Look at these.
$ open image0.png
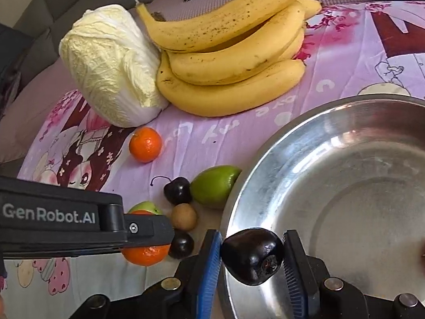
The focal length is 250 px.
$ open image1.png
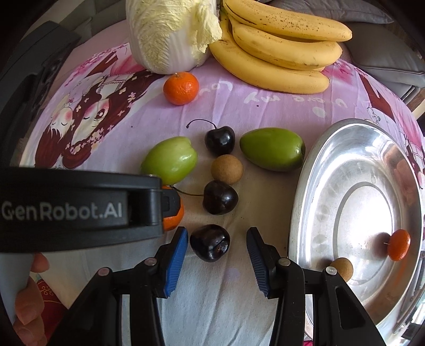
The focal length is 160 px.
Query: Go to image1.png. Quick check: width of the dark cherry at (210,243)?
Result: 29 millimeters
